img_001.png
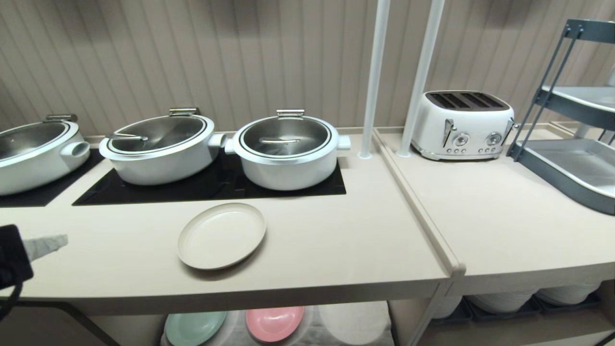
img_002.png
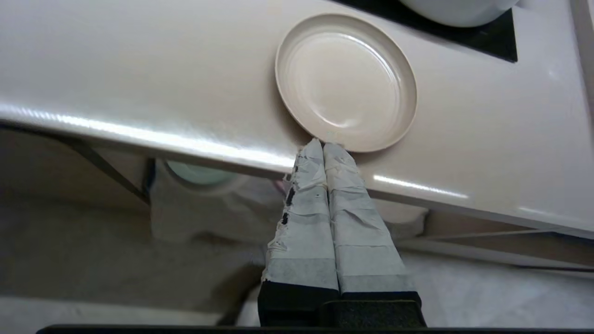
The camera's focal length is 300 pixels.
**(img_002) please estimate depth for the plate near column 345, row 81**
16.1 in

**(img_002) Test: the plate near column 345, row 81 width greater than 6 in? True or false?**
True

